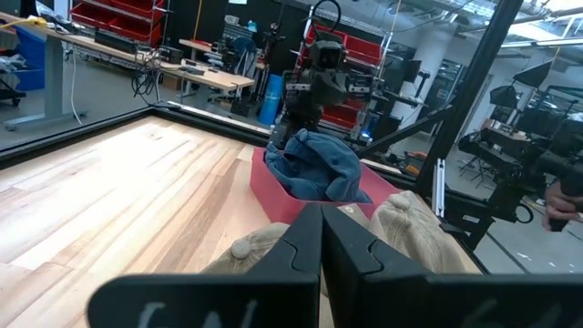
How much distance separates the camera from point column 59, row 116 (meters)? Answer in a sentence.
Point column 59, row 116 lies at roughly 2.56 m from the camera.
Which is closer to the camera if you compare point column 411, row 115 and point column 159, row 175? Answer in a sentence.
In this photo, of point column 411, row 115 and point column 159, row 175, the one closer to the camera is point column 159, row 175.
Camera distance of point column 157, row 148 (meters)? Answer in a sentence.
Point column 157, row 148 appears at a camera distance of 0.57 m.
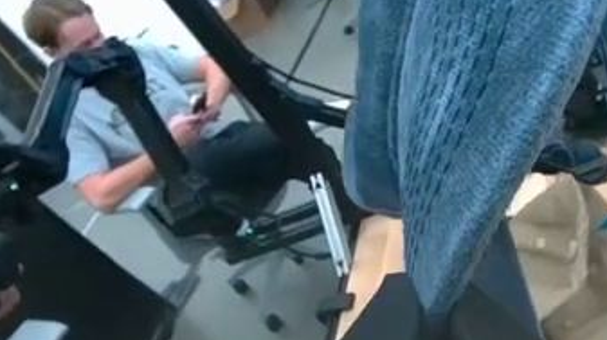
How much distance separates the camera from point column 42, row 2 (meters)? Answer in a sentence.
Point column 42, row 2 lies at roughly 2.03 m from the camera.
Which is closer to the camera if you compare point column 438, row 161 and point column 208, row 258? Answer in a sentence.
In this photo, of point column 438, row 161 and point column 208, row 258, the one closer to the camera is point column 438, row 161.
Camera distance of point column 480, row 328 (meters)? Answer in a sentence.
Point column 480, row 328 appears at a camera distance of 0.08 m.
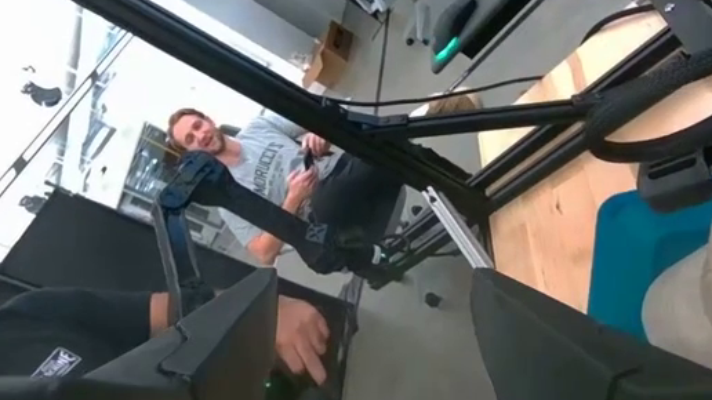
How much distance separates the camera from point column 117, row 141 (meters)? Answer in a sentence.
Point column 117, row 141 lies at roughly 3.93 m from the camera.
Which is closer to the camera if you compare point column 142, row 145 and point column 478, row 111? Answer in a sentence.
In this photo, of point column 142, row 145 and point column 478, row 111, the one closer to the camera is point column 478, row 111.
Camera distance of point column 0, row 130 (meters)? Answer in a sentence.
Point column 0, row 130 appears at a camera distance of 3.43 m.
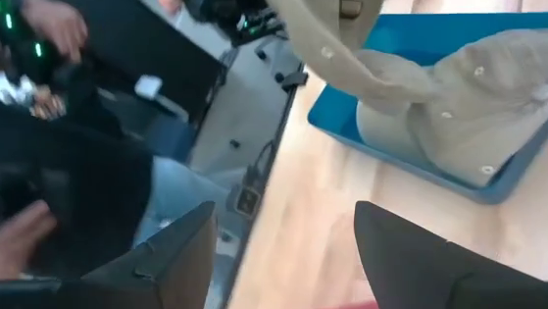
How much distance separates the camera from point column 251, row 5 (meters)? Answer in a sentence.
Point column 251, row 5 lies at roughly 0.82 m from the camera.
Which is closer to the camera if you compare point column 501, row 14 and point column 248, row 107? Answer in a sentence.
In this photo, of point column 501, row 14 and point column 248, row 107, the one closer to the camera is point column 501, row 14.
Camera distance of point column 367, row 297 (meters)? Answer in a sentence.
Point column 367, row 297 appears at a camera distance of 0.37 m.
